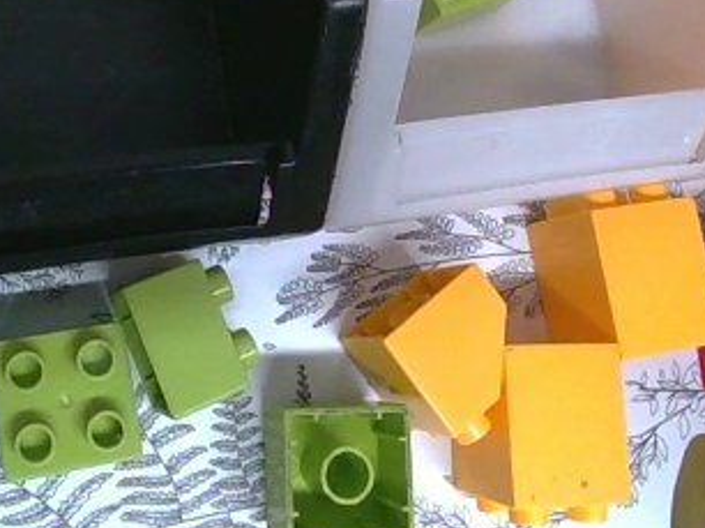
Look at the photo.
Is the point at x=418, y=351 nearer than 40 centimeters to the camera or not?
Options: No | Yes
Yes
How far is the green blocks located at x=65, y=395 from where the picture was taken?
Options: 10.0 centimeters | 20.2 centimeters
20.2 centimeters
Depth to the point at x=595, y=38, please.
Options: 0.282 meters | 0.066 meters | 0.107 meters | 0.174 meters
0.282 meters
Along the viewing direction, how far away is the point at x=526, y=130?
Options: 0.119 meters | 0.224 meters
0.224 meters
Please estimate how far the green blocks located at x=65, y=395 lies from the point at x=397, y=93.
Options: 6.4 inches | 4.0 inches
4.0 inches
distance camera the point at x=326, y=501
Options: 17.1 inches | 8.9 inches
8.9 inches
